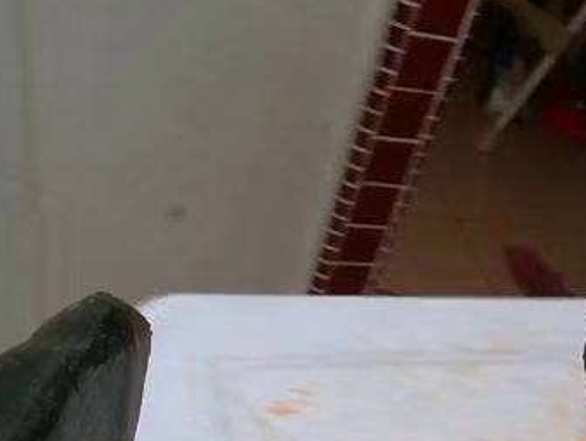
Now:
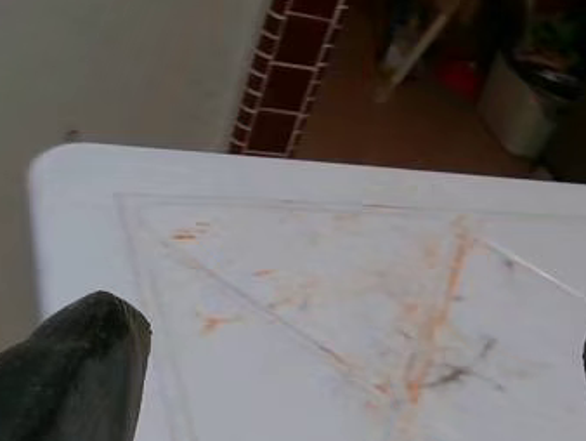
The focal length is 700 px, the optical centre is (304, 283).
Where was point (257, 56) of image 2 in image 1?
[359, 131]
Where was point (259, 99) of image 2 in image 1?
[360, 174]
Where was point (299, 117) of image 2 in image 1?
[402, 189]
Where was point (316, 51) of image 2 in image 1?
[420, 122]
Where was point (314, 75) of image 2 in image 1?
[419, 147]
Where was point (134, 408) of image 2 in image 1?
on the gripper
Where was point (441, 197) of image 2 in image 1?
[570, 333]
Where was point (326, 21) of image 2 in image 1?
[432, 93]
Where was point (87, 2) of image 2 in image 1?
[189, 86]
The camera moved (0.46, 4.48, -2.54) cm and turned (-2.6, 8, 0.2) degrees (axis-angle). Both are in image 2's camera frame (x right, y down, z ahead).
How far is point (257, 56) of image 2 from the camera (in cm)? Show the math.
In image 1: (359, 131)
Lens distortion: small
With the camera's turn undone = (359, 131) rotated by (2.6, -8, -0.2) degrees = (261, 98)
Shift in y = 98 − 56 = 42 px
Pixels from centre = 98 − 283 = -185 px
Depth = (focal length × move down − pixels from centre × move ahead) ÷ shift = (700 × 4.48 − (-185) × (-2.54)) ÷ 42 = (3136 − 469.9) ÷ 42 = 2666.1 ÷ 42 = 63.5 cm
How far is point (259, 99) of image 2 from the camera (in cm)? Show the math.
In image 1: (360, 174)
Lens distortion: small
With the camera's turn undone = (360, 174) rotated by (2.6, -8, -0.2) degrees = (262, 141)
Shift in y = 141 − 99 = 42 px
Pixels from centre = 141 − 283 = -142 px
Depth = (focal length × move down − pixels from centre × move ahead) ÷ shift = (700 × 4.48 − (-142) × (-2.54)) ÷ 42 = (3136 − 360.68) ÷ 42 = 2775.32 ÷ 42 = 66.1 cm
